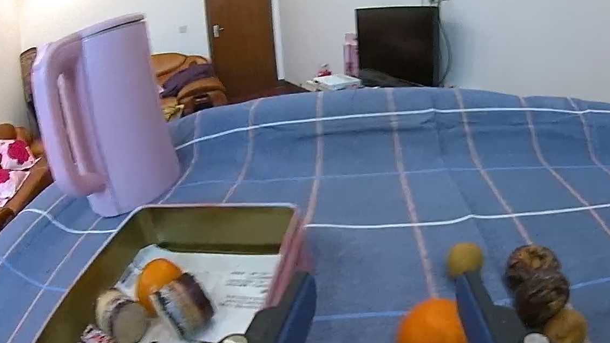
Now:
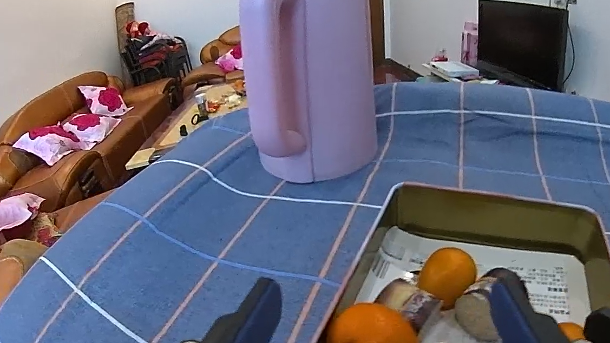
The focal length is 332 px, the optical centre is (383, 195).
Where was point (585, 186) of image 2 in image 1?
[365, 180]
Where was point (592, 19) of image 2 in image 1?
[466, 12]
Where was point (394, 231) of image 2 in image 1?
[149, 249]
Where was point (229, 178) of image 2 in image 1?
[64, 219]
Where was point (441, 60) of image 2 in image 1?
[325, 75]
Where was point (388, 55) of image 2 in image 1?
[282, 77]
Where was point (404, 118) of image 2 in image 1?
[204, 143]
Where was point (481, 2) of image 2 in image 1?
[358, 12]
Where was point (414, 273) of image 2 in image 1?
hidden
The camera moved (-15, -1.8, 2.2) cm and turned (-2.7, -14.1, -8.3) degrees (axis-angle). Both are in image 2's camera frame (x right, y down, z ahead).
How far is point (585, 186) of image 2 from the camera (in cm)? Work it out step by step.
Same point in image 1: (365, 180)
Lens distortion: too large to triangulate
Estimated depth ≈ 30.9 cm
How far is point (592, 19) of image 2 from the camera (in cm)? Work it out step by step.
Same point in image 1: (466, 12)
Lens distortion: too large to triangulate
Estimated depth ≈ 120.2 cm
